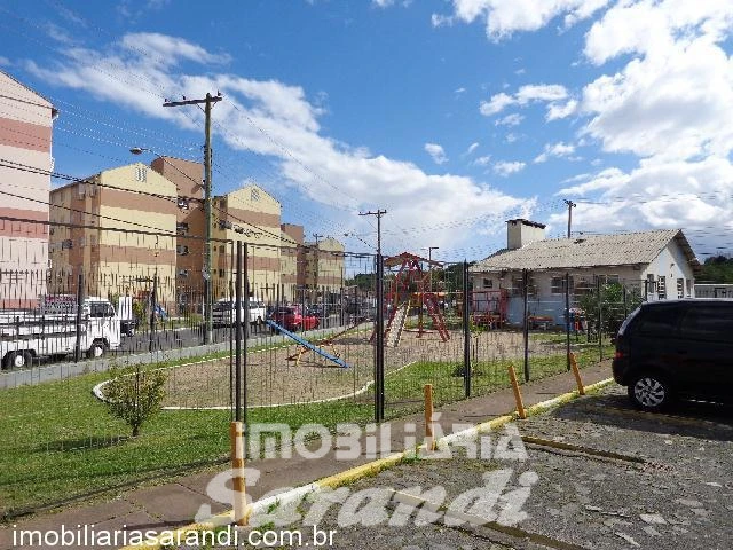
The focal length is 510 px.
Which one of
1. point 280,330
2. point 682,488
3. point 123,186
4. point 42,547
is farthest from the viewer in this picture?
point 123,186

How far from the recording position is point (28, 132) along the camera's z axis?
1160 inches

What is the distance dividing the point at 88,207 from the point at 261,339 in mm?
32102

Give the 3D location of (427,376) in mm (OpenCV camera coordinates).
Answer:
(1460, 2414, 12266)

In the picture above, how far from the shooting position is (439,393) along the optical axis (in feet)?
32.3

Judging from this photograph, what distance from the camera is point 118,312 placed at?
13008mm

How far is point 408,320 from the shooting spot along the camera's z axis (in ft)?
82.7

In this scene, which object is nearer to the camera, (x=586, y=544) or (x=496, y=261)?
(x=586, y=544)

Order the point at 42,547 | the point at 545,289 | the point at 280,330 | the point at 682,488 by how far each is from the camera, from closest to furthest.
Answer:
1. the point at 42,547
2. the point at 682,488
3. the point at 280,330
4. the point at 545,289

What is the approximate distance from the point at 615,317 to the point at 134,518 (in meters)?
18.2

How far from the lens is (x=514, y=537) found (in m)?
4.19

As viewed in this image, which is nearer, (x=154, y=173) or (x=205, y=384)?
(x=205, y=384)

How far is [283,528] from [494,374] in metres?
8.64

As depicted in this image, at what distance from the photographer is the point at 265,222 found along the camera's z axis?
55.7 metres

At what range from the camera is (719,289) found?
34875mm

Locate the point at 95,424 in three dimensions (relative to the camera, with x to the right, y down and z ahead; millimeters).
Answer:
(-4208, 2322, 8000)

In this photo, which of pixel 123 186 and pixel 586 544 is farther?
pixel 123 186

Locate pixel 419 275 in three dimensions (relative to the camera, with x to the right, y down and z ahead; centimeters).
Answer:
(237, 3, 2291)

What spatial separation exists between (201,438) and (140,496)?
6.86 feet

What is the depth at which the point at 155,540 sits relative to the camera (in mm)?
3945

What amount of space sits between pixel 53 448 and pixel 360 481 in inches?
161

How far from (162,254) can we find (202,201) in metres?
7.78

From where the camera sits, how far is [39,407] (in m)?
9.63
